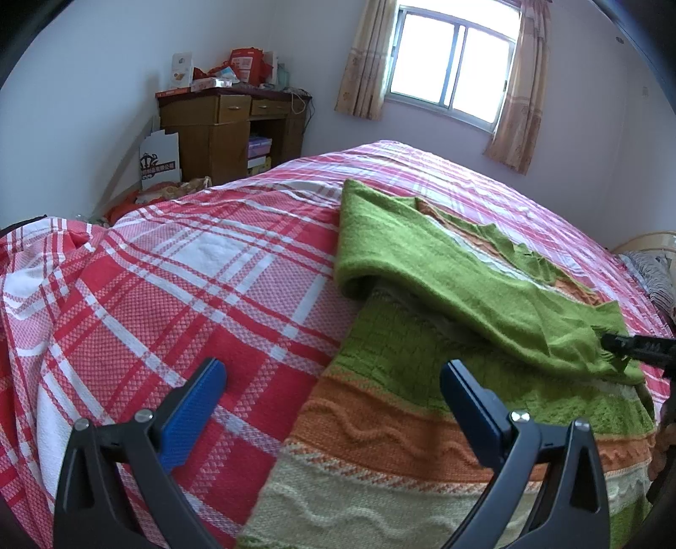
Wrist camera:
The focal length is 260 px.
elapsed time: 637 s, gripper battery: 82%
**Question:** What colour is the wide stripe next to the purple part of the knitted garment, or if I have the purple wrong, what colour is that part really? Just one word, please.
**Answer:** Green

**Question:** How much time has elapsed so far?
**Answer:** The elapsed time is 637 s.

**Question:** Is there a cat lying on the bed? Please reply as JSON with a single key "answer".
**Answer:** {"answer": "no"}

**Question:** Say which is more distant from the camera: the spot at <322, 172> or the wooden desk at <220, 123>.
**Answer:** the wooden desk at <220, 123>

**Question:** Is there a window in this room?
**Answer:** Yes, there is a window on the far wall.

